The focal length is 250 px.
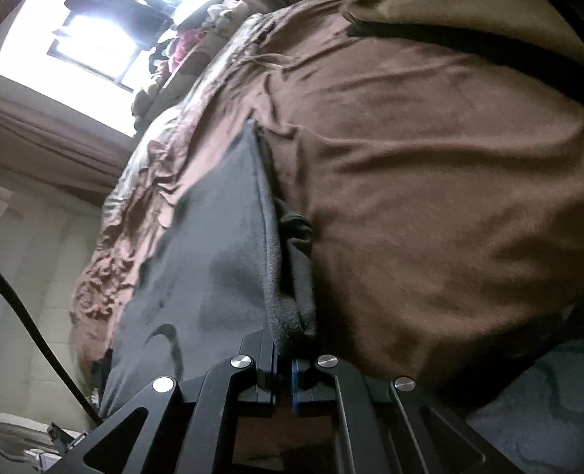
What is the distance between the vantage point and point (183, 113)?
110.5cm

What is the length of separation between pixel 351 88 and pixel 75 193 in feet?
7.289

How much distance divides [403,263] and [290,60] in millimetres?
470

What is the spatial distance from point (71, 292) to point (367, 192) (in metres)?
1.725

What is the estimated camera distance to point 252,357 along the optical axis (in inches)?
3.54

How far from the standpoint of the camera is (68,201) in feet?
4.916

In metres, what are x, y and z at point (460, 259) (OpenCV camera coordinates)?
(0.088, 0.011, 0.115)

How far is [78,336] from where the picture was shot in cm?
77.8

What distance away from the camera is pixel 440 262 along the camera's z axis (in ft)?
0.400

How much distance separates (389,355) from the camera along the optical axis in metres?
0.122

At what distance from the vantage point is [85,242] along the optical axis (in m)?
1.442

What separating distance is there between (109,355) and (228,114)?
787 mm

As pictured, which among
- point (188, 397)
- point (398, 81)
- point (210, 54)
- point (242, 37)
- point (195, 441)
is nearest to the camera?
point (195, 441)

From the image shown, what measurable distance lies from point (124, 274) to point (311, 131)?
881 millimetres

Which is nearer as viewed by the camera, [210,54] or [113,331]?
[113,331]

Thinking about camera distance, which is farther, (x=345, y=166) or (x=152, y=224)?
(x=152, y=224)

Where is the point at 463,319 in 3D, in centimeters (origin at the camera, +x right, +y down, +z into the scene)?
(8.3, 3.9, 10.1)

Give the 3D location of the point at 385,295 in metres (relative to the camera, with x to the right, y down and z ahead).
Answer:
(0.053, 0.033, 0.137)

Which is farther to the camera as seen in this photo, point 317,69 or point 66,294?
point 66,294

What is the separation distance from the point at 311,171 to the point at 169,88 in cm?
171.5

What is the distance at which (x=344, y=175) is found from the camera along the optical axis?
0.646 feet

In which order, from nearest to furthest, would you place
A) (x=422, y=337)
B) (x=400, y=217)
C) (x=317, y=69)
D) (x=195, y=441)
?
1. (x=195, y=441)
2. (x=422, y=337)
3. (x=400, y=217)
4. (x=317, y=69)

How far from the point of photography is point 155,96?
4.565 ft
